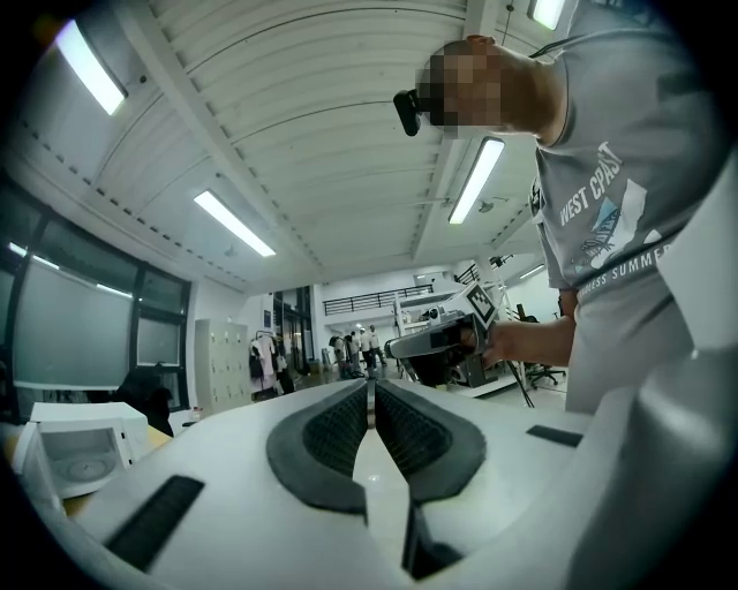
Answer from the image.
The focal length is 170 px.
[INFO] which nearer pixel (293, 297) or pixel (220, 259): Pixel (220, 259).
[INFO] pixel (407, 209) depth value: 2.29 m.
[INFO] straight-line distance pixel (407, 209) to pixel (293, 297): 4.14 m.
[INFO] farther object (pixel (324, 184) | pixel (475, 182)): Pixel (324, 184).
